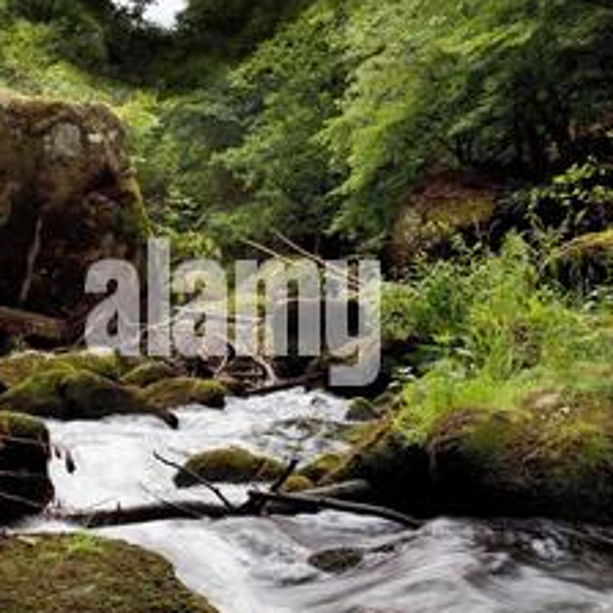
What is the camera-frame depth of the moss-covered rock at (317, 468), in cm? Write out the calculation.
Edge pixels: (303, 477), (345, 455)
Physical span across the line of sight ≈ 28.8 cm
Span in the image = √((345 − 303)² + (477 − 455)²) = 47 px
Focal length ≈ 890 px
Distance = focal length × physical span ÷ span in the image = 890 × 28.8 ÷ 47 = 545.4 cm
